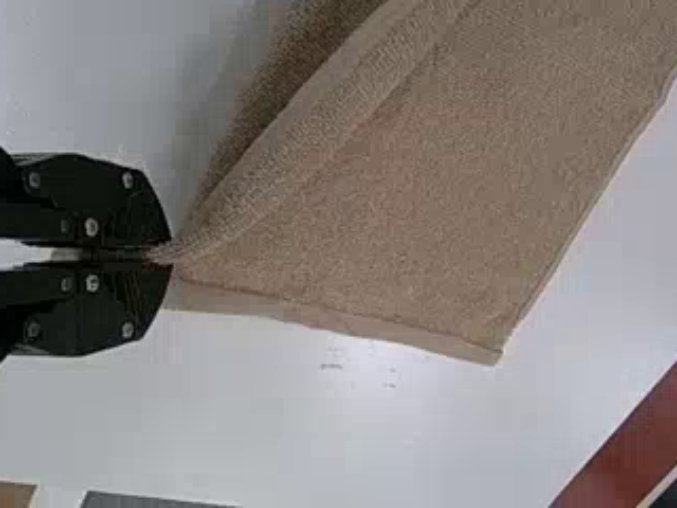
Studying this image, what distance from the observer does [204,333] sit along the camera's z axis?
0.870 ft

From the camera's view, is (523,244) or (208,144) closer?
(208,144)

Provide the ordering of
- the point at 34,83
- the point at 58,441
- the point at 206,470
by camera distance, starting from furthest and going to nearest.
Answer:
the point at 206,470
the point at 58,441
the point at 34,83

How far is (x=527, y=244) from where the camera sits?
0.306 metres

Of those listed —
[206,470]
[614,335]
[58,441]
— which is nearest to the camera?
[58,441]

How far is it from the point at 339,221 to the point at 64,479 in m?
0.234

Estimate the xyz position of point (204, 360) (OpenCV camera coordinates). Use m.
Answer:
(-0.081, 0.064, 0.273)

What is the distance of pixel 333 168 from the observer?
244 mm

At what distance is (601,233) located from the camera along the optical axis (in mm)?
323

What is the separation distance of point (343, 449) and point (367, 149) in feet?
0.733

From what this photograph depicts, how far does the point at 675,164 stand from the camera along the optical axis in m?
0.315

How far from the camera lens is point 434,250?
11.30 inches

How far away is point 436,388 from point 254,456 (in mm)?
140

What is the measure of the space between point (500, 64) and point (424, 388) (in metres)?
0.221

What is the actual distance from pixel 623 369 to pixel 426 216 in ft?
0.843

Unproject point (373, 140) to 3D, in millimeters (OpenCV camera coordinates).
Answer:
(18, -60, 244)

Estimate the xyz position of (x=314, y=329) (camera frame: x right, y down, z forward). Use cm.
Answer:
(-1.5, 4.7, 28.6)

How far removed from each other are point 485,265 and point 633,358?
0.646 ft

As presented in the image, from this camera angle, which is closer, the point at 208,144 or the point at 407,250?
the point at 208,144

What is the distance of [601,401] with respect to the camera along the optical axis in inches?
16.11

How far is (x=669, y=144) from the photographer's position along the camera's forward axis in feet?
1.007

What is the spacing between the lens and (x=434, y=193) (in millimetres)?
270

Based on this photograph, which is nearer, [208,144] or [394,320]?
[208,144]
